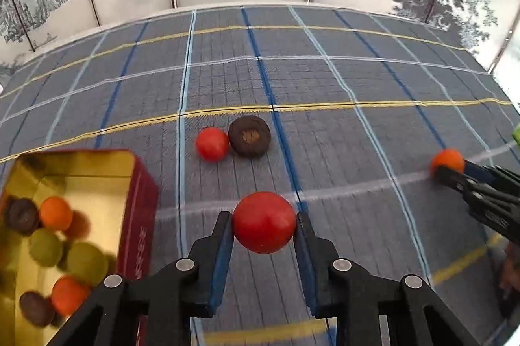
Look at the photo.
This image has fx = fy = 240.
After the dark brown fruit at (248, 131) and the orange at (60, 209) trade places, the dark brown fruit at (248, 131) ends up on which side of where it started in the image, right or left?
Left

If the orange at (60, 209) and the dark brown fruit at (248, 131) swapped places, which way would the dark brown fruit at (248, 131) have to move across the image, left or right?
Left

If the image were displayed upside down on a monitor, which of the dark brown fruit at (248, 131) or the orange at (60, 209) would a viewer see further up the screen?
The orange

